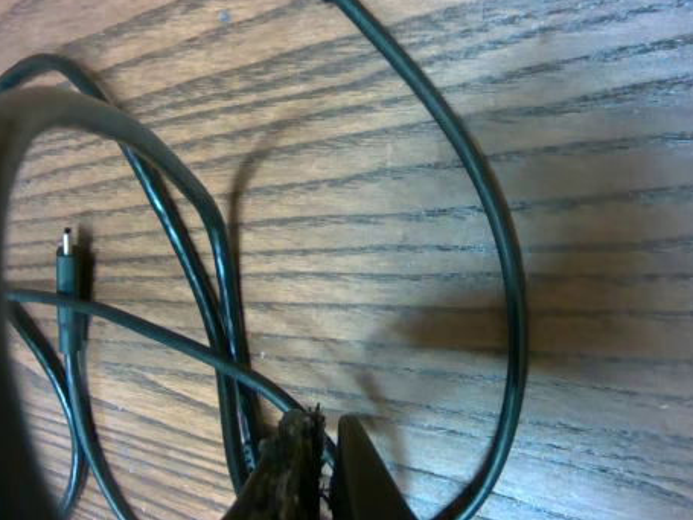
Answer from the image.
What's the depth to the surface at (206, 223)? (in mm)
131mm

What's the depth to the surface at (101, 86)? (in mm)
142mm

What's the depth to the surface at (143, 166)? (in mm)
137mm

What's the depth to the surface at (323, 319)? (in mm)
126mm

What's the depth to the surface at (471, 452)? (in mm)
117mm

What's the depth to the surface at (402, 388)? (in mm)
121mm

